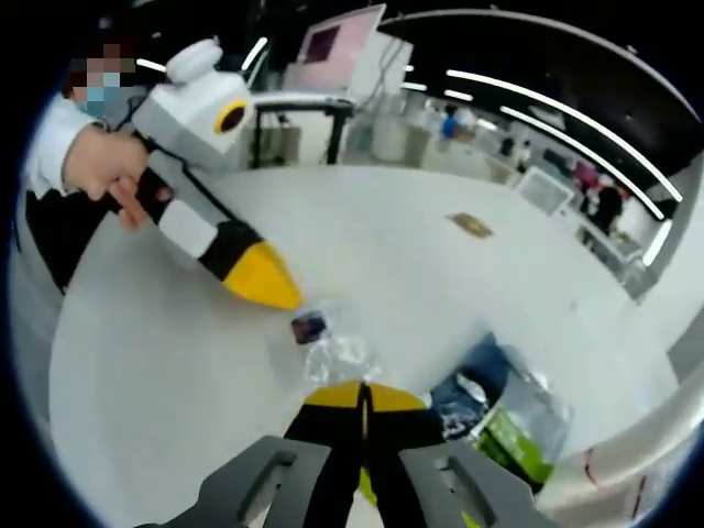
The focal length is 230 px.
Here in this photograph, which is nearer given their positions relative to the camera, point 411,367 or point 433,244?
point 411,367

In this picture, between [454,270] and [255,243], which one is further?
[454,270]

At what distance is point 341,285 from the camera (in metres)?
0.18

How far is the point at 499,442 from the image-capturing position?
0.10m

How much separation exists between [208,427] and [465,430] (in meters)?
0.14

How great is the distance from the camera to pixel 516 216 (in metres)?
0.47

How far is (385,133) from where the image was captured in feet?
9.59

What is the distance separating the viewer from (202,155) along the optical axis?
0.396 ft

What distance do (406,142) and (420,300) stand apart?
3.24 meters

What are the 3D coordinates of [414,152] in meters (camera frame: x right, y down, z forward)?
(0.656, -1.654, 2.804)

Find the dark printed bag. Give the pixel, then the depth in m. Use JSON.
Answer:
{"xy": [484, 396], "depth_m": 0.122}

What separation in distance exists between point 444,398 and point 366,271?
0.12 metres

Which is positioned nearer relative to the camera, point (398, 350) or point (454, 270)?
point (398, 350)

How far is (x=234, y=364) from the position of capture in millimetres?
113

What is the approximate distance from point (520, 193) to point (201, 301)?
5.419 ft

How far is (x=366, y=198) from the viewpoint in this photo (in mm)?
316

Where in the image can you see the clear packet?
[337,354]

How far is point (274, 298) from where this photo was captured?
5.17 inches

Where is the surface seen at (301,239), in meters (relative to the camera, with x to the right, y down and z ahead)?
(-0.060, -0.033, 0.213)
